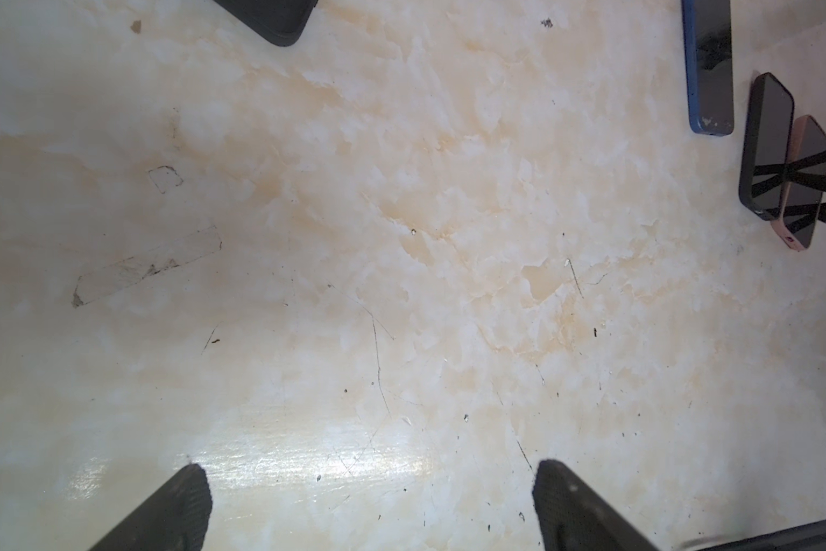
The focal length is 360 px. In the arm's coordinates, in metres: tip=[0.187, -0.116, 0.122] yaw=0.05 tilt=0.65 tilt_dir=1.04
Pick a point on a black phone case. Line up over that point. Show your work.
Black phone case: pixel (272, 2)
Spot straight below the gripper: (285, 393)
Gap right in the image: about -0.011 m
Gap up in the image: about 0.203 m
Image right, in the arm's axes = (cos(yaw), sin(yaw)) = (cos(0.05), sin(0.05)) = (0.999, 0.050)
Image up, in the arm's axes = (-sin(yaw), cos(yaw)) = (-0.050, 0.999)
Move = gap right * image right + gap up * image up = -0.011 * (0.999, 0.050) + 0.203 * (-0.050, 0.999) = (-0.021, 0.202) m
New position = tip + move = (0.187, -0.116) + (-0.021, 0.202) = (0.166, 0.086) m
Distance to move = sqrt((-0.021)^2 + 0.202^2) = 0.203 m
Lined up already (within 0.02 m)? 0.203 >= 0.02, so no
